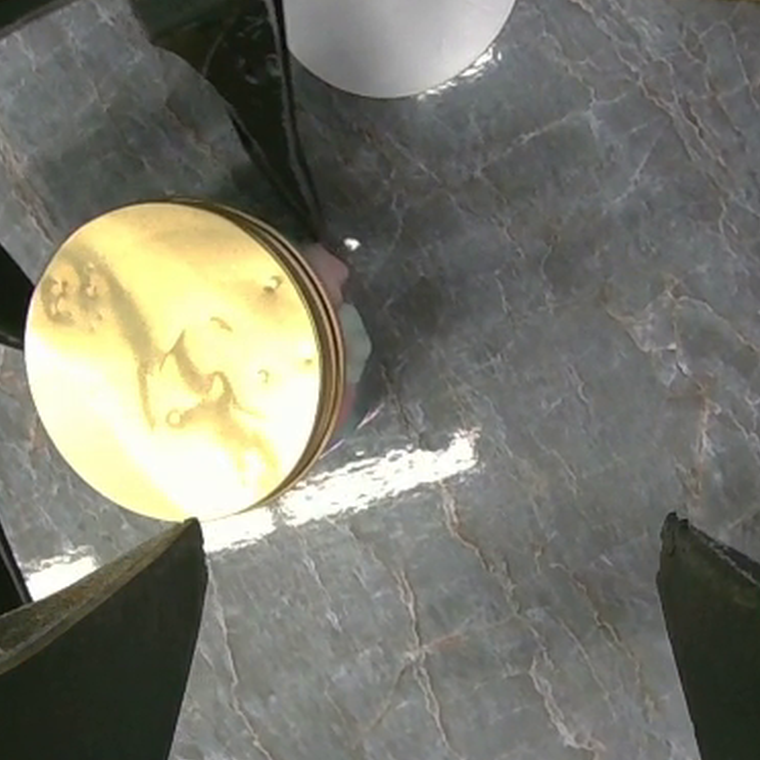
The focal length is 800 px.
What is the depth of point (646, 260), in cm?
24.3
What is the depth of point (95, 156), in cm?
26.2
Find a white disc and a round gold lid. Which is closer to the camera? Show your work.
White disc: pixel (385, 21), depth ≈ 23.9 cm
Round gold lid: pixel (180, 352), depth ≈ 19.6 cm
Compare the depths: 19.6 < 23.9
Answer: round gold lid
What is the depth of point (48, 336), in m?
0.20
